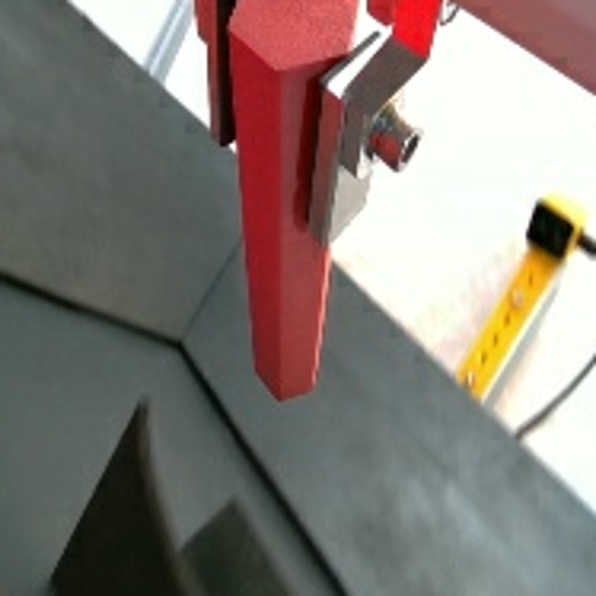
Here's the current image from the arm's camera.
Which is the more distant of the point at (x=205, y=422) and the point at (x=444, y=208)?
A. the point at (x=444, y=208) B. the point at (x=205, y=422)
A

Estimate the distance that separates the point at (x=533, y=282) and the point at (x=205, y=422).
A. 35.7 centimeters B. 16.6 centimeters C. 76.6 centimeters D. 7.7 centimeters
A

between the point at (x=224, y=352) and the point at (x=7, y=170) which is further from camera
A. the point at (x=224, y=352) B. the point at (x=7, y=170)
A

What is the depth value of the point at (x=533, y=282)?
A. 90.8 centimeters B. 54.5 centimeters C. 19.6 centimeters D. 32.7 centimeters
B

